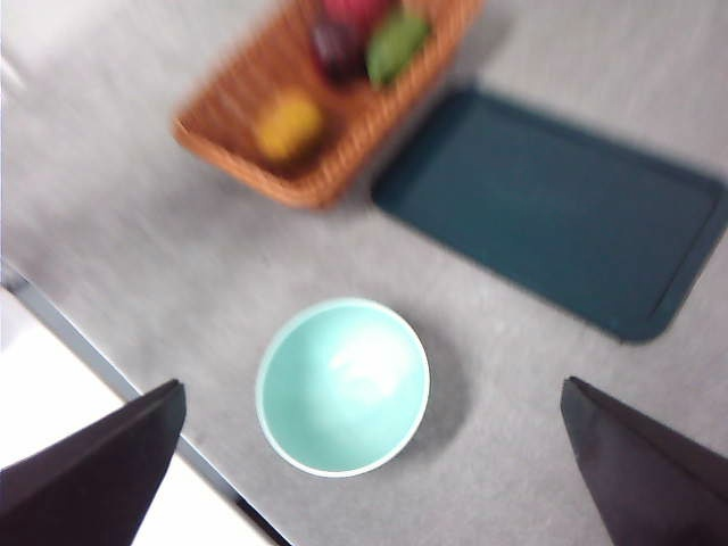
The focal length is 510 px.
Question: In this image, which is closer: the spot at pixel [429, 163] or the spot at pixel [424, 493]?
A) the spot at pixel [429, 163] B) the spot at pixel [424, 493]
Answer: B

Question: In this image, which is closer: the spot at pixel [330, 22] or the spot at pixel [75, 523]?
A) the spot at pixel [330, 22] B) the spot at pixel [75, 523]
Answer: B

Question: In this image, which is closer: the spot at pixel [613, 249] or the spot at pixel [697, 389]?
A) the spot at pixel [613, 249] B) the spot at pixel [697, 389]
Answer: B

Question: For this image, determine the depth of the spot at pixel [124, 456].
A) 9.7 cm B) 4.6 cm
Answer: A

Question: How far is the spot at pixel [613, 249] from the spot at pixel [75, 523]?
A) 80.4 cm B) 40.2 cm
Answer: B

